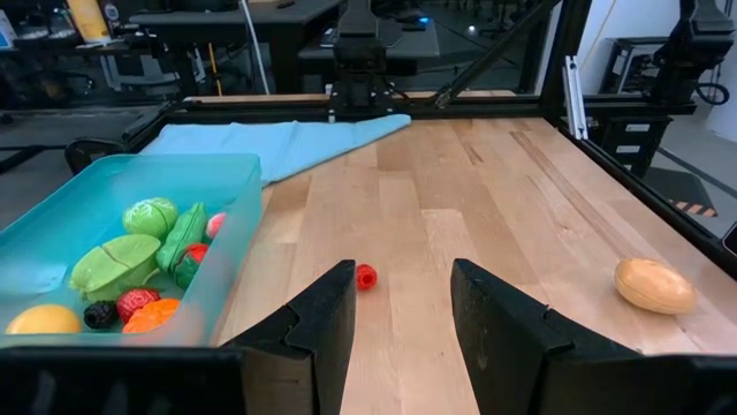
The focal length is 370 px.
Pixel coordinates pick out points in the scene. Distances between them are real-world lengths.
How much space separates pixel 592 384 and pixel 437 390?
23.6cm

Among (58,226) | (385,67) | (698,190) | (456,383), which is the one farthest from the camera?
(698,190)

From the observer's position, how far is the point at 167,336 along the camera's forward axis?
22.6 cm

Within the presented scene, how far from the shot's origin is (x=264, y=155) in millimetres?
576

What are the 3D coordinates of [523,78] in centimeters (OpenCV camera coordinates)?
(141.6, -123.7, 346.9)

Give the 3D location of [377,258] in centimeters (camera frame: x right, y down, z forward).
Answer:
(0.5, 4.8, 37.7)

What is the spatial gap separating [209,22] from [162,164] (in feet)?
2.194

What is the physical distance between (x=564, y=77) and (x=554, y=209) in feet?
1.080

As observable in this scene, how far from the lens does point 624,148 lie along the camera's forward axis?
0.743 meters

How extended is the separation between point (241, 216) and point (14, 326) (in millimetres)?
175

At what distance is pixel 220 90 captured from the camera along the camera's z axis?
232.0 cm

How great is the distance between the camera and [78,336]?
21.9 centimetres

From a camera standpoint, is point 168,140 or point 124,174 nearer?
point 124,174

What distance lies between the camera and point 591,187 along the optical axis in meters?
0.499

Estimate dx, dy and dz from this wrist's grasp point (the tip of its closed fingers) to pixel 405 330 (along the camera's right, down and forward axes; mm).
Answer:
(18, 78, 194)

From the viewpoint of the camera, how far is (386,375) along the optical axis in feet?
0.885

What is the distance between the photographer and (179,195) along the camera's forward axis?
17.62 inches

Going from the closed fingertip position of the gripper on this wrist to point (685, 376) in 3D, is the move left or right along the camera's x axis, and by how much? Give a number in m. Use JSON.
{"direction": "right", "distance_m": 0.020}

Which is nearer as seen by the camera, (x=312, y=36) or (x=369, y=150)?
(x=369, y=150)

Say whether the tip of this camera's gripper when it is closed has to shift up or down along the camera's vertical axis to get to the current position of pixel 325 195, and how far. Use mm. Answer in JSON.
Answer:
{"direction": "up", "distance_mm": 39}

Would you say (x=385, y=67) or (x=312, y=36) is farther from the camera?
(x=312, y=36)

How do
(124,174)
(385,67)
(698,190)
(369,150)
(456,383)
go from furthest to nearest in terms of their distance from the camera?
(698,190) > (385,67) > (369,150) > (124,174) > (456,383)

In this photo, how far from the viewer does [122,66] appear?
2491 millimetres

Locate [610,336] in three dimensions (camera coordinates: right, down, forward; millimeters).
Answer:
(192, 100, 297)

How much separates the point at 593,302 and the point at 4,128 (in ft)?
13.045

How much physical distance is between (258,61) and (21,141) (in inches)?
109.18

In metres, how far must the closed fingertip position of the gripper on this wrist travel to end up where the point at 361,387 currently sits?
0.185
